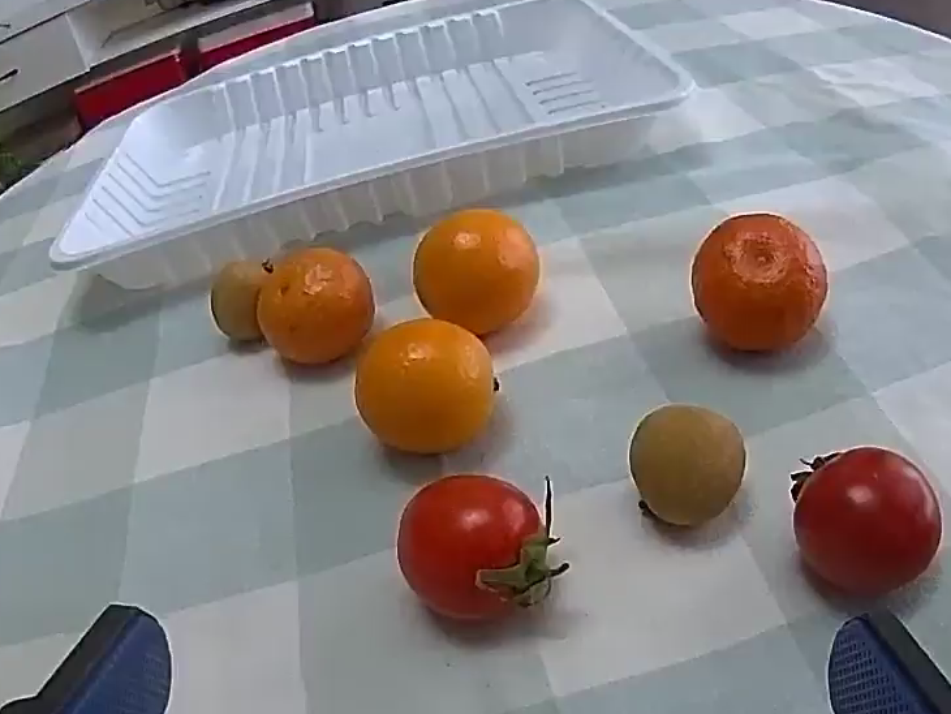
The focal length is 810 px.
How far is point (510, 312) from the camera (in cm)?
26.6
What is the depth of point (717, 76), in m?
0.414
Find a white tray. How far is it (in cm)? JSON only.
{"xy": [439, 115], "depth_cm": 43.5}
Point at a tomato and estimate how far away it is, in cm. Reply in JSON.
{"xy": [865, 520], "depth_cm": 16.2}
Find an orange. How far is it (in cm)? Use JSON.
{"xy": [757, 272], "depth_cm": 22.8}
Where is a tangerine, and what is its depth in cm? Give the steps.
Location: (315, 309)
Opposite edges: (255, 306), (374, 306)
Size in pixels = 374 − 255 = 119 px
Physical size ≈ 4.2 cm
Distance from the camera = focal length × physical size / size in pixels = 810 × 4.2 / 119 = 28.6 cm
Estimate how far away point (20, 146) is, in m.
2.095
